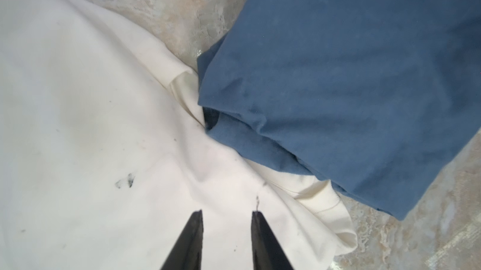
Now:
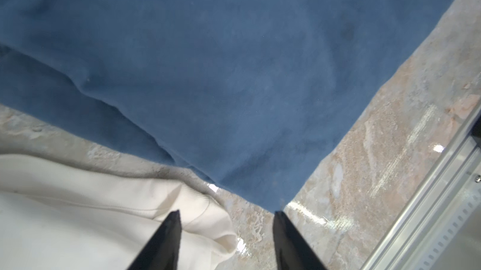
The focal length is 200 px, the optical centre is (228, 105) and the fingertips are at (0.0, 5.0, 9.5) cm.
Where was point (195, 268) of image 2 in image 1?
[325, 250]
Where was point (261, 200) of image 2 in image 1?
[390, 207]
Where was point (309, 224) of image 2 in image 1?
[410, 252]
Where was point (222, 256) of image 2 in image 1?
[344, 248]
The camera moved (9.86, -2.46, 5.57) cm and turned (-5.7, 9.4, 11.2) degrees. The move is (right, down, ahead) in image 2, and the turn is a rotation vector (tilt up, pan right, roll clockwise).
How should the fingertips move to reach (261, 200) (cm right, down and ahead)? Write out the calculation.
In image 1: (390, 207)
Lens distortion: small
Without the rotation = (390, 207) rotated by (5.7, -9.4, -11.2) degrees = (349, 148)
Parallax in x = 349 - 261 = 88 px
Pixels from centre = 349 - 228 = 121 px
Depth = (focal length * move right - pixels from centre * move ahead) / parallax = (200 * 9.86 - 121 * 5.57) / 88 = (1972 - 673.97) / 88 = 1298.03 / 88 = 14.8 cm
Right of the camera ≈ 2.4 cm
Down from the camera ≈ 6.6 cm
Offset = (right, down, depth) - fingertips = (2.4, 6.6, 14.8) - (0.0, 5.0, 9.5) = (2.4, 1.6, 5.3) cm
Between the fingers? no
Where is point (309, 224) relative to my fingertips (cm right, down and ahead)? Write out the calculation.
In image 1: (410, 252)
Lens distortion: small
Without the rotation = (410, 252) rotated by (5.7, -9.4, -11.2) degrees = (368, 180)
Parallax in x = 368 - 309 = 59 px
Pixels from centre = 368 - 228 = 140 px
Depth = (focal length * move right - pixels from centre * move ahead) / parallax = (200 * 9.86 - 140 * 5.57) / 59 = (1972 - 779.8) / 59 = 1192.2 / 59 = 20.2 cm
Right of the camera ≈ 8.2 cm
Down from the camera ≈ 11.3 cm
Offset = (right, down, depth) - fingertips = (8.2, 11.3, 20.2) - (0.0, 5.0, 9.5) = (8.2, 6.3, 10.7) cm
Between the fingers? no
